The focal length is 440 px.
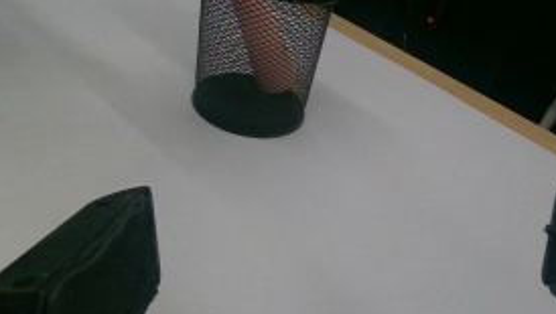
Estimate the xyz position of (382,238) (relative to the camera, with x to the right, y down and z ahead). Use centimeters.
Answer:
(5.9, 4.6, 24.4)

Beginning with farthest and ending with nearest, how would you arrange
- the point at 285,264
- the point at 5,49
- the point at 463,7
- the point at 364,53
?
the point at 463,7
the point at 364,53
the point at 5,49
the point at 285,264

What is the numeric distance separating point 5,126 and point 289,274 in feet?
0.587

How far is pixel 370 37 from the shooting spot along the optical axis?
0.577 metres

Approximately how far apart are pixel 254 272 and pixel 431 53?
6.372 ft

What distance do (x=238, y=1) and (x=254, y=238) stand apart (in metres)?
0.130

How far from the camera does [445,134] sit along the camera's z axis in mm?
361

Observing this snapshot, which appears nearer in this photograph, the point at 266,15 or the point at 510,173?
the point at 266,15

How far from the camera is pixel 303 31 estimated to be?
26.3cm

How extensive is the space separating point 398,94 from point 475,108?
8.3 cm

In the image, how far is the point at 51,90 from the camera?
295 millimetres

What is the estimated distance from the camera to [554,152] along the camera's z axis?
41.4 centimetres

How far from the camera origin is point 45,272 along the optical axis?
2.46 inches

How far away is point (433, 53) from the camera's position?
1924mm

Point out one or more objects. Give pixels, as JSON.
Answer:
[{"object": "black mesh cup", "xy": [264, 45]}]

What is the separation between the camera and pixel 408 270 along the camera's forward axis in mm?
227

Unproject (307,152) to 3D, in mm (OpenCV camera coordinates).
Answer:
(20, -3, 296)

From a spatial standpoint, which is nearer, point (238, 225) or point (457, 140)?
point (238, 225)
